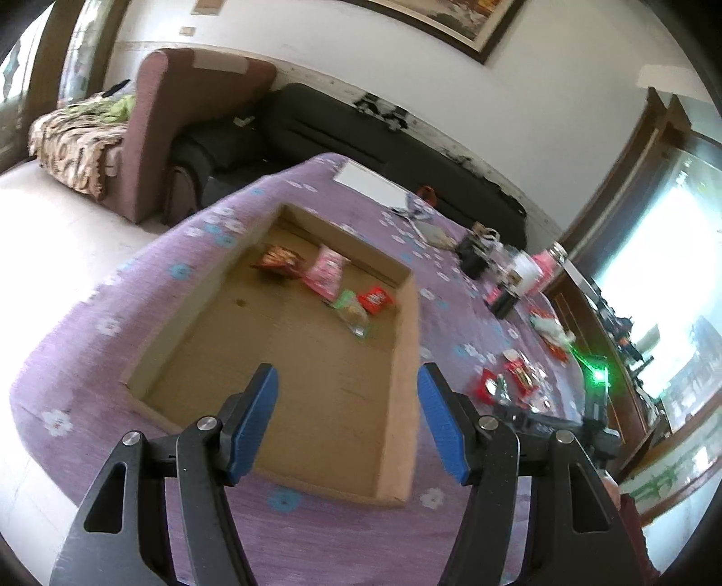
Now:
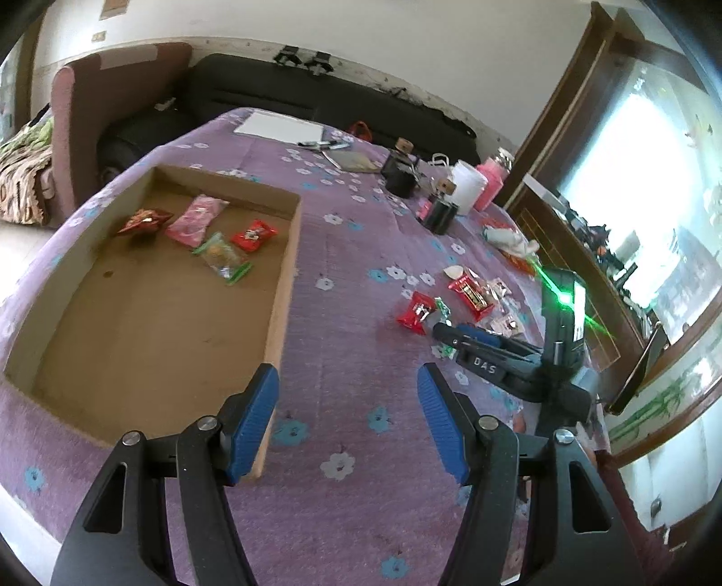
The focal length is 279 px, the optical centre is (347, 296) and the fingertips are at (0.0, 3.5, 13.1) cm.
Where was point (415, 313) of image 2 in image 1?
[484, 386]
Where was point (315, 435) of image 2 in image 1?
[419, 474]
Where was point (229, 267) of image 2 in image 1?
[361, 326]
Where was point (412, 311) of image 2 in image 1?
[482, 384]
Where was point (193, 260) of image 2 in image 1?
[326, 311]
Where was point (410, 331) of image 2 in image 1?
[481, 400]
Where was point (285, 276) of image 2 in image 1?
[405, 344]
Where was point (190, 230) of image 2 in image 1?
[325, 282]
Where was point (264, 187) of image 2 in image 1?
[380, 253]
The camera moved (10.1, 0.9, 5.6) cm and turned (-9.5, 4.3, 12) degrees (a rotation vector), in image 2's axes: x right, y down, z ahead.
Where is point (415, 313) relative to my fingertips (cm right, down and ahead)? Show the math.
Match in image 1: (484, 386)
Lens distortion: too large to triangulate
Estimated depth ~ 28.7 cm
Right of the camera ~ 7.1 cm
Down from the camera ~ 1.9 cm
From the fingertips = (right, down, depth) - fingertips = (7.1, 1.9, 28.7) - (0.0, 3.5, 13.1) = (7.1, -1.6, 15.6) cm
If I closed now, would that point be between the fingertips? no
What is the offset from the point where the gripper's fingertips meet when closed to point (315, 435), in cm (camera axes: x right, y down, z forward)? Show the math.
Match in image 1: (419, 474)
Lens distortion: too large to triangulate
Estimated depth ~ 18.2 cm
Right of the camera ~ -2.3 cm
Down from the camera ~ 10.1 cm
From the fingertips = (right, down, depth) - fingertips = (-2.3, 10.1, 18.2) - (0.0, 3.5, 13.1) = (-2.3, 6.6, 5.1) cm
If I closed now, would that point be between the fingertips? no
